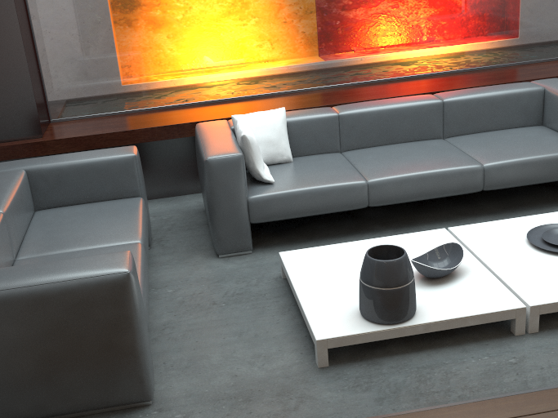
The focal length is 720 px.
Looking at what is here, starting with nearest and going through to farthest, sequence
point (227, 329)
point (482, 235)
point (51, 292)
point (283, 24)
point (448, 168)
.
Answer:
point (51, 292) → point (227, 329) → point (482, 235) → point (448, 168) → point (283, 24)

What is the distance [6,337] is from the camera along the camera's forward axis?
288cm

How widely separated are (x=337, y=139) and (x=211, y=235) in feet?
3.93

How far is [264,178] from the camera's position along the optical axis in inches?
179

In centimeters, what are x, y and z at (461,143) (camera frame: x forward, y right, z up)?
(506, 126, 45)

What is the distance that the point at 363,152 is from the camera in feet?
16.5

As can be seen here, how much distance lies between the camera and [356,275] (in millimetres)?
3823

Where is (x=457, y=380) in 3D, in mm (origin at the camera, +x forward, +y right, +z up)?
(3139, 770, -744)

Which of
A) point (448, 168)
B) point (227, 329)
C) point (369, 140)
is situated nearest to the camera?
point (227, 329)

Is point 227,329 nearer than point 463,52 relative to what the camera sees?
Yes

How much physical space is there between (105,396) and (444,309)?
1594 millimetres

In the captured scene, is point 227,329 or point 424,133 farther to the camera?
point 424,133

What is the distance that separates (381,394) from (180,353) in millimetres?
1021

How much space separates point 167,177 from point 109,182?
1114 mm

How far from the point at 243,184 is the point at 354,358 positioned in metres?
1.44

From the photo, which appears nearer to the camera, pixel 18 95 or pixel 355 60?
pixel 18 95

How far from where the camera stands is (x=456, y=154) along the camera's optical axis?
4820 millimetres

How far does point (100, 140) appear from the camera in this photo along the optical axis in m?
5.33

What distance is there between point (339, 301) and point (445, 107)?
2158mm

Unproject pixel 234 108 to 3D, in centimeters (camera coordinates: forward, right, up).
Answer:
(571, -35, 79)

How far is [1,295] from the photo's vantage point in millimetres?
2838

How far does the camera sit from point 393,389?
123 inches

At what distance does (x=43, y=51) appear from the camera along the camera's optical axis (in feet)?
18.4
